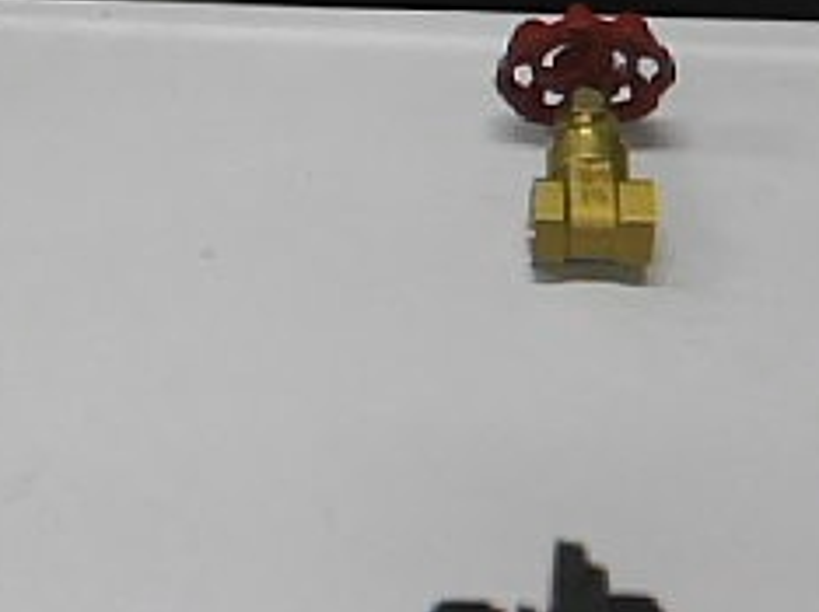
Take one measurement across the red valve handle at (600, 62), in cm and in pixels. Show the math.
True span ≈ 5.1 cm
Edge pixels: (497, 67), (672, 59)
Apparent span = sqrt((672 - 497)^2 + (67 - 59)^2) = 175 px
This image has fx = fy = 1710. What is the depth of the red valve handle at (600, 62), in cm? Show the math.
Distance = focal length * true span / apparent span = 1710 * 5.1 / 175 = 49.8 cm
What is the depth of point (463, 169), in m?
0.508
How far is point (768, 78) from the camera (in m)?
0.546
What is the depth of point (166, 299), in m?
0.465
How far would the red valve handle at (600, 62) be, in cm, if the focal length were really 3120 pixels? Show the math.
Distance = focal length * true span / apparent span = 3120 * 5.1 / 175 = 90.9 cm
